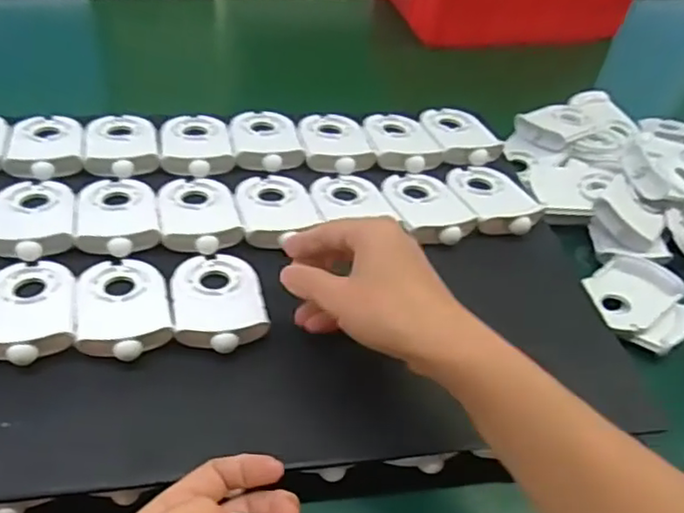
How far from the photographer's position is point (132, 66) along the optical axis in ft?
6.366

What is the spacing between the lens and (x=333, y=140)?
57.2cm

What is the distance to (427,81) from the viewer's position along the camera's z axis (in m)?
1.023

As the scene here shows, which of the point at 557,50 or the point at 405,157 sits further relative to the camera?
the point at 557,50

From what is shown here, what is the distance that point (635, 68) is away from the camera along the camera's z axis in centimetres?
159.0

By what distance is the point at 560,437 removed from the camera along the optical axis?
287 mm

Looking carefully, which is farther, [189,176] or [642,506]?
[189,176]

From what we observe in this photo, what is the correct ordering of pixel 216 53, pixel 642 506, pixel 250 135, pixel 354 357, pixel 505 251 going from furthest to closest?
1. pixel 216 53
2. pixel 250 135
3. pixel 505 251
4. pixel 354 357
5. pixel 642 506

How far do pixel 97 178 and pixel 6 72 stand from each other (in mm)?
1558

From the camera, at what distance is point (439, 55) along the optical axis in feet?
3.307

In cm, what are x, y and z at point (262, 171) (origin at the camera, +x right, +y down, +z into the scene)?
(-6.6, -6.8, 53.3)

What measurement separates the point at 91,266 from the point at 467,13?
1.952 feet

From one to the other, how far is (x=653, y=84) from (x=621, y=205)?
3.798ft

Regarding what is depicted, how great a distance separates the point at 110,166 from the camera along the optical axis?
50.4 cm

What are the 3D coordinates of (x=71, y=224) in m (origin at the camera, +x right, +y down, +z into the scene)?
(-0.193, -0.022, 0.449)

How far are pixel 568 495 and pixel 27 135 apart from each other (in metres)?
0.484

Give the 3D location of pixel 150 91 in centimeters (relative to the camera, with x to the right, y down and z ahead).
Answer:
(-58.5, -49.1, 197.7)

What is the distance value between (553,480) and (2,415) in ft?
0.976

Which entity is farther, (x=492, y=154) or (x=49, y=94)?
(x=49, y=94)

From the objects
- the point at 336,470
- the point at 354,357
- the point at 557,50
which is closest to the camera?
the point at 336,470

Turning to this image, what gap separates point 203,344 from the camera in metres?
0.391

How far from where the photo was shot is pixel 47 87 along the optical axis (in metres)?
1.863

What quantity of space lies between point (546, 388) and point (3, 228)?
364 millimetres
